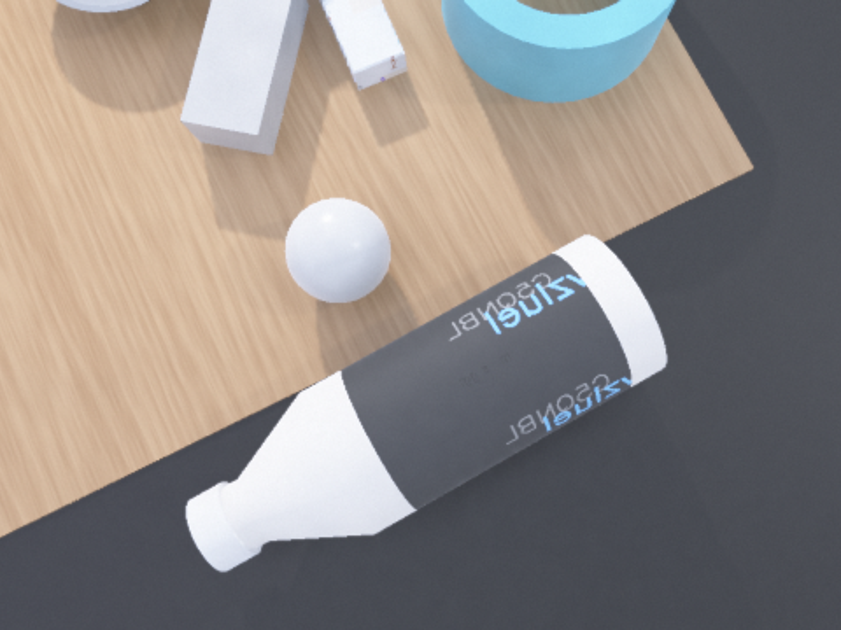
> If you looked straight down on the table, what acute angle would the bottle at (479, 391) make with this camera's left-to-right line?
29 deg.
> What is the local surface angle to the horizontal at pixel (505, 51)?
90 deg.
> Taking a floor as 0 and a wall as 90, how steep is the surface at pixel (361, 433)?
7 deg.
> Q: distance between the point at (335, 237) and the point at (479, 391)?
3.2 inches.
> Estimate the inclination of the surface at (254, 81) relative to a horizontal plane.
0 deg.
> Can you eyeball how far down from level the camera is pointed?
81 deg.
